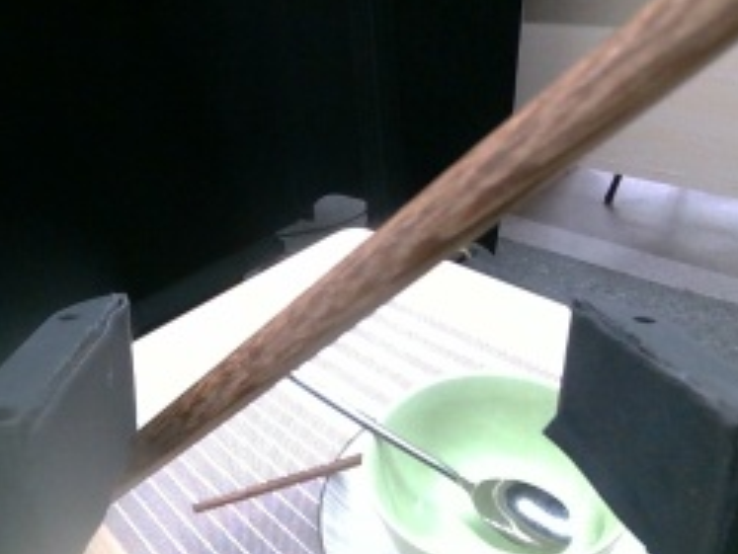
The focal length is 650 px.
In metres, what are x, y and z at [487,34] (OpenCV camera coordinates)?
(0.231, -0.484, 1.333)

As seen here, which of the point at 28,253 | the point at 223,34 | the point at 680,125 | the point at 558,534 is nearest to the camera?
the point at 558,534

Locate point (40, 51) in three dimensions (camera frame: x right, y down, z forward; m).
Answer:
(-0.593, -0.408, 1.107)

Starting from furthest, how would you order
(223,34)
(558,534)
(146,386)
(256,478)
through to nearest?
(223,34)
(146,386)
(256,478)
(558,534)

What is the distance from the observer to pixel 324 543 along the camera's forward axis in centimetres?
32.1

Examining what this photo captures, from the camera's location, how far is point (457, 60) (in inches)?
55.48

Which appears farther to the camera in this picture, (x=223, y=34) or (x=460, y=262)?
(x=460, y=262)

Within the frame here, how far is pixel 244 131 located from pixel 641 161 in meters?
0.939

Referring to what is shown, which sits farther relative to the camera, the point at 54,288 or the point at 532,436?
the point at 54,288

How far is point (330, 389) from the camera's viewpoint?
1.519 feet

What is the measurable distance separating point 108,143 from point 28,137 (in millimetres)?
163

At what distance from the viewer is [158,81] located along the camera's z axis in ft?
4.286

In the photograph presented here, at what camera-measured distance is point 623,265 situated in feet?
5.738

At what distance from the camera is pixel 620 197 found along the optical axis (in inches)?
80.81

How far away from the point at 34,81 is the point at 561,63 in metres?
1.193

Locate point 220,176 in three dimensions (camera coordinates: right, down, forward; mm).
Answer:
(-357, -241, 1516)

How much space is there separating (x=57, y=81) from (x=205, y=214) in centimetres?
47.1

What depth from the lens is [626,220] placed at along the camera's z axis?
6.323 ft

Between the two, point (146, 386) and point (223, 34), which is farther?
point (223, 34)

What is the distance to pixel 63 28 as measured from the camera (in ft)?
3.698

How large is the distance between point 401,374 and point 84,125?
3.338ft

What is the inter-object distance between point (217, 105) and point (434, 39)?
494mm

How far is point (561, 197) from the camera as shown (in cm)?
209.4
